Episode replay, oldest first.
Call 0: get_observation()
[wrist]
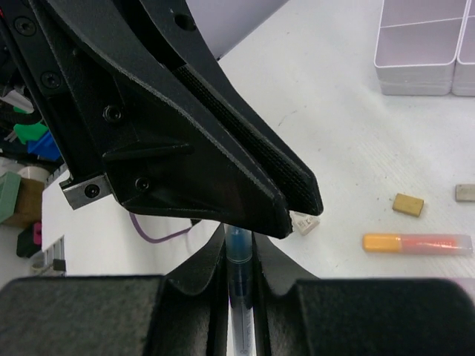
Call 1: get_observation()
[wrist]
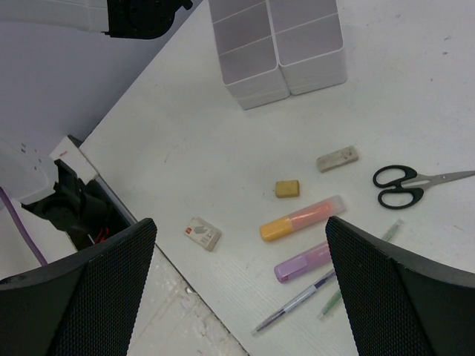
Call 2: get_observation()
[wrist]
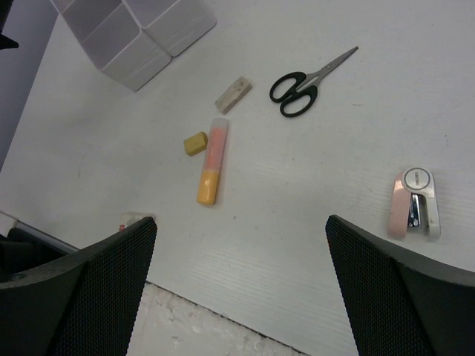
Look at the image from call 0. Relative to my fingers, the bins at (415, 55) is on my right.
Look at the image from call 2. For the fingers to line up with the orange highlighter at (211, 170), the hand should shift 4 centimeters to the left.
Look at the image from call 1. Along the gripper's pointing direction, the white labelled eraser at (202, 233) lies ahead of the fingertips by 14 centimeters.
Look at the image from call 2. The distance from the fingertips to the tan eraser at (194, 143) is 27 centimeters.
